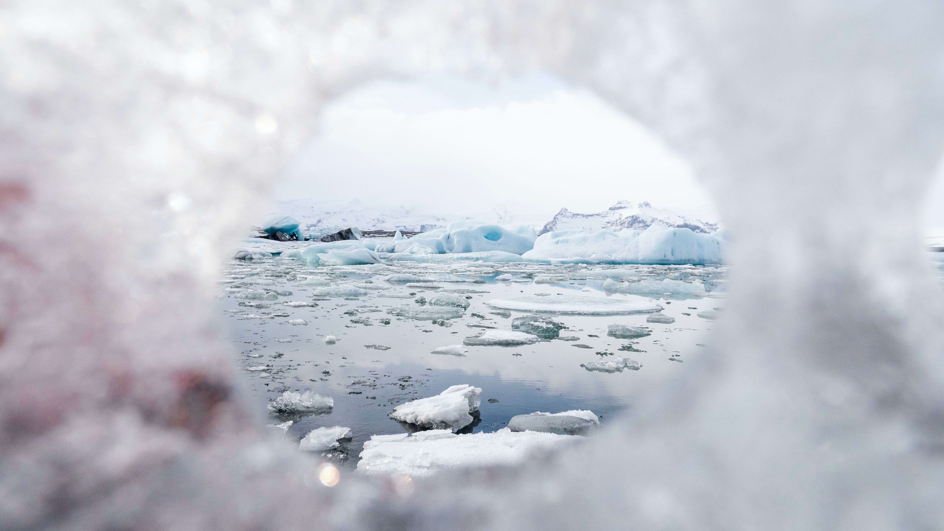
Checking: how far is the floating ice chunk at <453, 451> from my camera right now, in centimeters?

494.4 cm

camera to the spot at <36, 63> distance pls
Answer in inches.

138.9 in

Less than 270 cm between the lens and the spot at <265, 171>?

no

